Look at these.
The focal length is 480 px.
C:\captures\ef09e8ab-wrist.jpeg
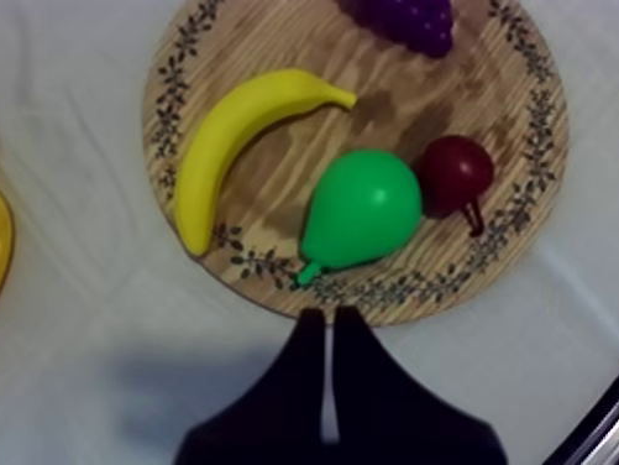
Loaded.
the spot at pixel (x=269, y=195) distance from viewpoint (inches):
13.7
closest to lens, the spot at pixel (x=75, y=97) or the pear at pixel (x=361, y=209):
pear at pixel (x=361, y=209)
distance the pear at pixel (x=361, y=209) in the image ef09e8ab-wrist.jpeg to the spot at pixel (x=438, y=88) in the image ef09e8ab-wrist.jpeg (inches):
5.4
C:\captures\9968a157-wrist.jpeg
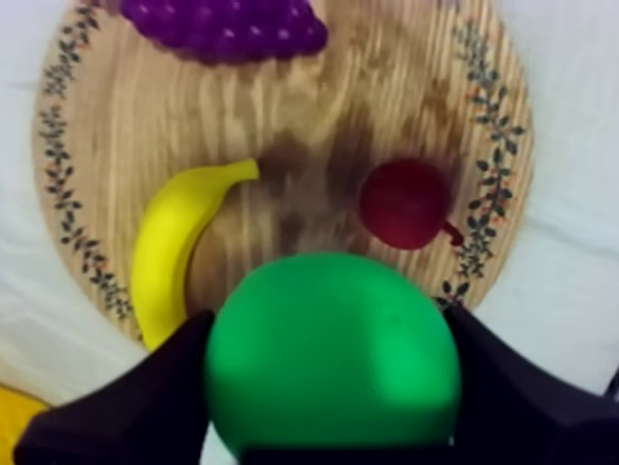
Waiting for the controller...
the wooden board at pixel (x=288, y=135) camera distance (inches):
11.5
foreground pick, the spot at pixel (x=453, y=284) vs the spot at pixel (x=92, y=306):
spot at pixel (x=453, y=284)
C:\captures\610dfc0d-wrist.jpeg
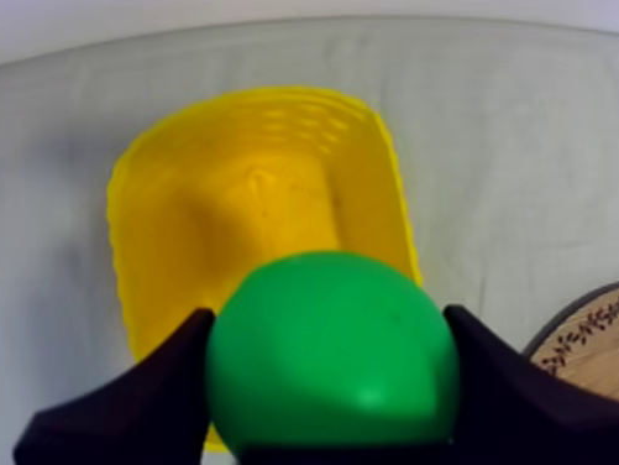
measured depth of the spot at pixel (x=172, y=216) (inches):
14.5
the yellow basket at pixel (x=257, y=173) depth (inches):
15.6
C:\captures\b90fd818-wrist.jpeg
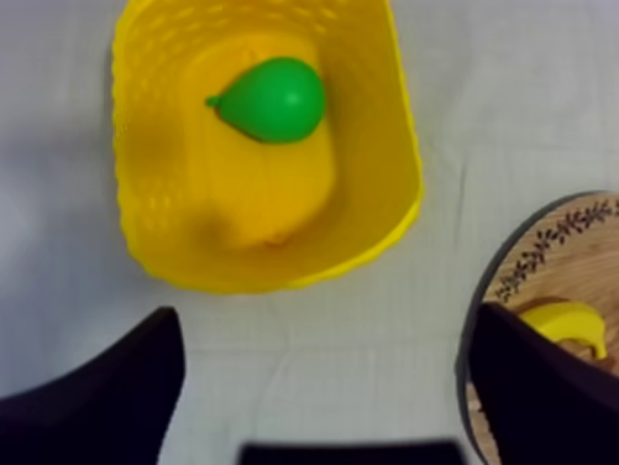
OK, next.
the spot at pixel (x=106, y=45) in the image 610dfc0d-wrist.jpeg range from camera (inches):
17.0
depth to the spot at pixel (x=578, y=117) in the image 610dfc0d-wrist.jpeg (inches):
16.4
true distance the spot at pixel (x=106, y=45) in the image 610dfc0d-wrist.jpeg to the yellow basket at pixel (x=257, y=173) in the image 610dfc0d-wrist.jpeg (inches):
8.7
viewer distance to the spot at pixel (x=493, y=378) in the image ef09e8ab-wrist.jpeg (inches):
12.5
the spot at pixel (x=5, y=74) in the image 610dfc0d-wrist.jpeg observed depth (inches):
16.9
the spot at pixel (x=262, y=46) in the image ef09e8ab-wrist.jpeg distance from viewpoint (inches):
14.4
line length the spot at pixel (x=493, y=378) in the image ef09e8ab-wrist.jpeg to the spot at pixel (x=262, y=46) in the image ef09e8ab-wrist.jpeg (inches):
12.3
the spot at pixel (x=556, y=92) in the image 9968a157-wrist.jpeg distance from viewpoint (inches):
10.4
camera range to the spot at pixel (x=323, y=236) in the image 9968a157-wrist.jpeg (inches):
12.0
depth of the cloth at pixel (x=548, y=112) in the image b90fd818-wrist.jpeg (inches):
16.9
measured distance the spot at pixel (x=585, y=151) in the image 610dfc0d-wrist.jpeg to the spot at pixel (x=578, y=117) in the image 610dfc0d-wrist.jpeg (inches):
1.4
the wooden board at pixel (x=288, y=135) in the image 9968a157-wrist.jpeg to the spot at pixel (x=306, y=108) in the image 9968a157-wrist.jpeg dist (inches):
0.8
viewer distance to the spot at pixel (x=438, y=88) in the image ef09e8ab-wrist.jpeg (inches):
13.9
